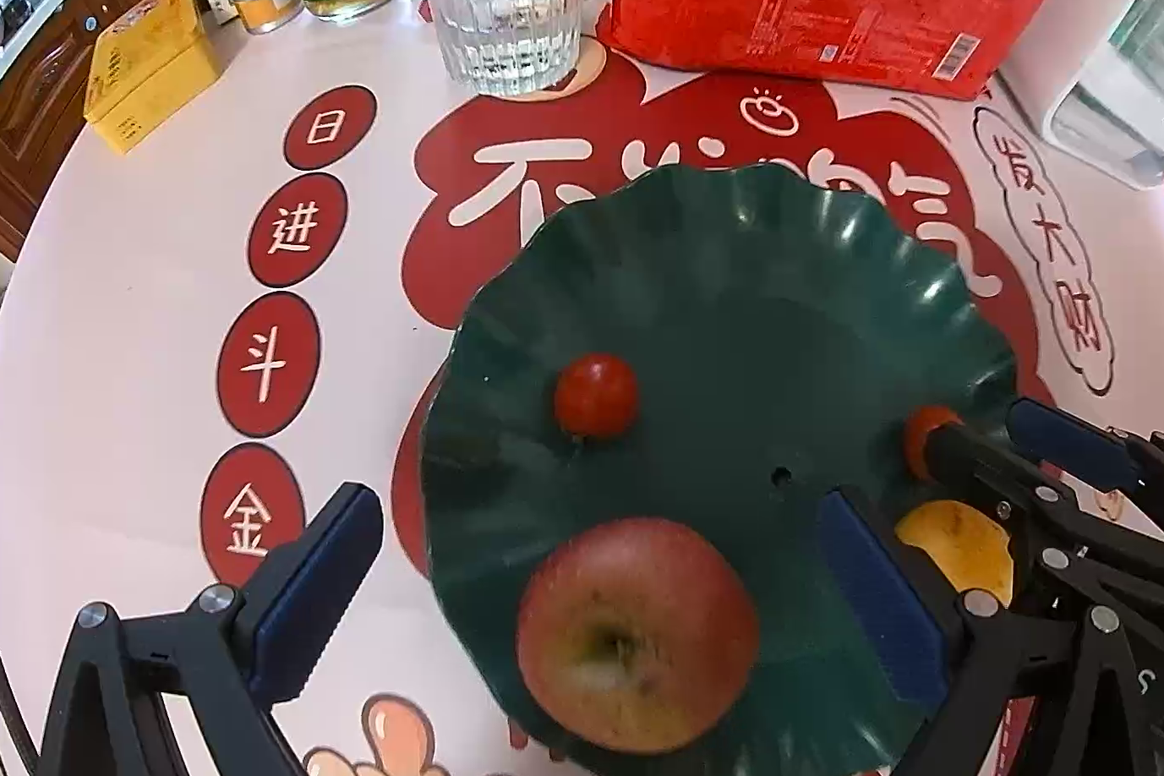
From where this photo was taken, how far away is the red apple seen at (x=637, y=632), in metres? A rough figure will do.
0.11
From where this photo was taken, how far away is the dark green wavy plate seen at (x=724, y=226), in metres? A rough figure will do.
0.20
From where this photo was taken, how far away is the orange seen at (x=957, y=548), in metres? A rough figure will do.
0.12
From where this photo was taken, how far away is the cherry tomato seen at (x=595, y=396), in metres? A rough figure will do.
0.16
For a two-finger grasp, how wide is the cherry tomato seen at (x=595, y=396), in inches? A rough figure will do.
1
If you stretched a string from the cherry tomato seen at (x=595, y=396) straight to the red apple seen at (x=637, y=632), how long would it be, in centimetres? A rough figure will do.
8
